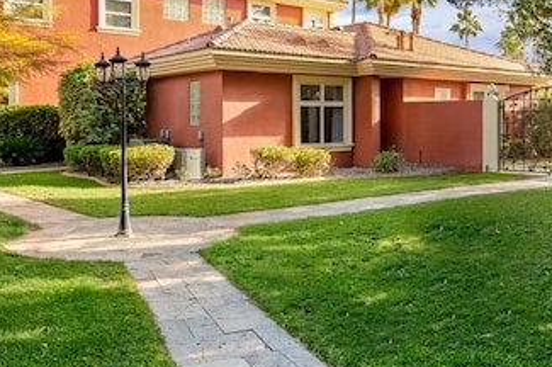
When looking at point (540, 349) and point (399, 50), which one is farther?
point (399, 50)

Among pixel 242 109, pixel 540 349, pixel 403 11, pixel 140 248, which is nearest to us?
pixel 540 349

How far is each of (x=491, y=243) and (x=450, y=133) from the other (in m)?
9.79

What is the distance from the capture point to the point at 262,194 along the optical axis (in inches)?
452

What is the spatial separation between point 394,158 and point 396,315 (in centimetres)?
1071

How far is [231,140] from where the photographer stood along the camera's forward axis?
14284mm

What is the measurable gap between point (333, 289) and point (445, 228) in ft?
9.00

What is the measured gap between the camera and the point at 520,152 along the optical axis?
17.8m

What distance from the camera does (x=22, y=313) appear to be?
4868mm

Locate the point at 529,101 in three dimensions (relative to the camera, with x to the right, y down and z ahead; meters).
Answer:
(8.38, -2.75, 18.11)

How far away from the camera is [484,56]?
66.7ft

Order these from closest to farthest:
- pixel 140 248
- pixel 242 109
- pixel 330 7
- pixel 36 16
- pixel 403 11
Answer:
1. pixel 140 248
2. pixel 242 109
3. pixel 36 16
4. pixel 330 7
5. pixel 403 11

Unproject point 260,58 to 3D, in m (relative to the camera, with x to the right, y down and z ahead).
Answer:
(-0.38, -3.20, 13.89)

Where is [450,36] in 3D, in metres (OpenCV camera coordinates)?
(13.00, -10.94, 40.19)

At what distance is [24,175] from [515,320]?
46.4 feet

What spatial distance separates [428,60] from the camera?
1708 centimetres

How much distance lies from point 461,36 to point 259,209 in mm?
34909

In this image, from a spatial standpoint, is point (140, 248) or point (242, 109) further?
point (242, 109)

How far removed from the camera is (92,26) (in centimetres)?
2001

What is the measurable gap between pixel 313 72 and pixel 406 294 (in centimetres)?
1068

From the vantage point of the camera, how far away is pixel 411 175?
14.3 meters

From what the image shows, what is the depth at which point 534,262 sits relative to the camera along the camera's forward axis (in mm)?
5718
